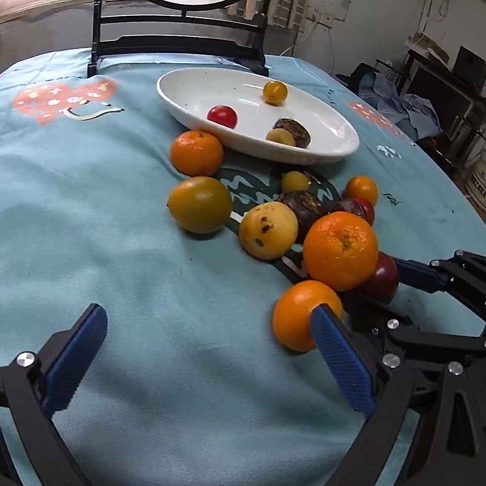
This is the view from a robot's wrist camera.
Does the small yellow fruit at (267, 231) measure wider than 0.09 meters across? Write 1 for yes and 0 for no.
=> 0
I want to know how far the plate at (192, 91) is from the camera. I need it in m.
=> 0.323
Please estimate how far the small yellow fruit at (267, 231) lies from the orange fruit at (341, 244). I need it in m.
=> 0.046
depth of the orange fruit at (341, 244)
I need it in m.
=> 0.124
